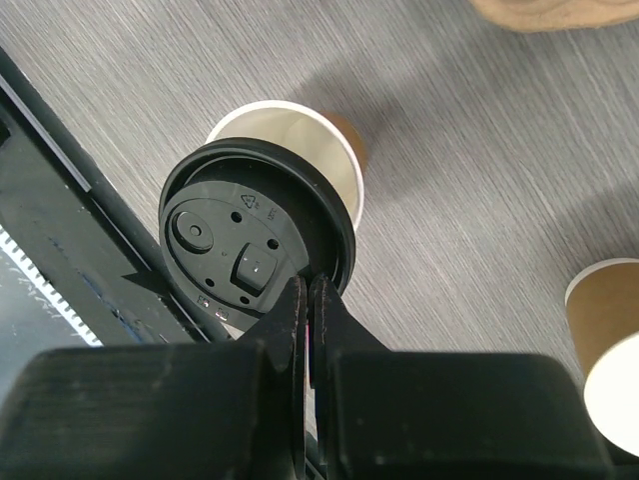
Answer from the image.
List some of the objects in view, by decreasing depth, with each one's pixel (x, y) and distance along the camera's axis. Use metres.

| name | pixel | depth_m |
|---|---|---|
| black plastic case | [57, 205] | 0.358 |
| brown paper cup | [602, 302] | 0.220 |
| brown paper cup | [328, 142] | 0.189 |

